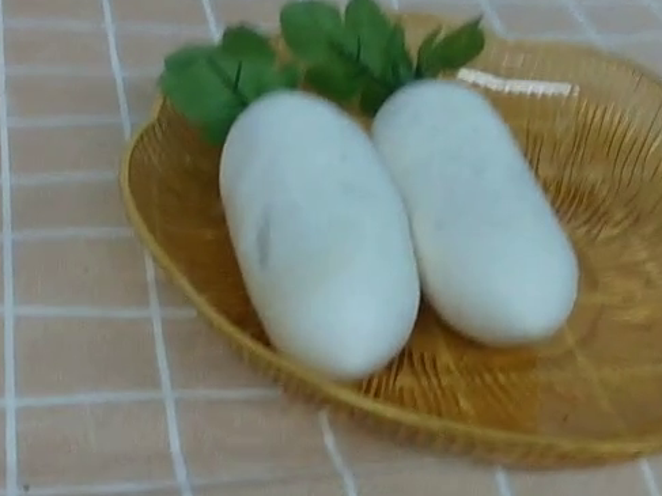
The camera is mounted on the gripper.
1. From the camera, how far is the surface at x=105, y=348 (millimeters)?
385 millimeters
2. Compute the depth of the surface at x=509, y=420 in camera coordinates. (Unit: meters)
0.381 meters
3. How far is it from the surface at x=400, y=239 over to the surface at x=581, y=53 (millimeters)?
161 millimeters
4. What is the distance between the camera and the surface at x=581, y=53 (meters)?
0.498 meters
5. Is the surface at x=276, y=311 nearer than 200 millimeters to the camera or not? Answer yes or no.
no
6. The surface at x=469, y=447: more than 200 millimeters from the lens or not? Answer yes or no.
yes
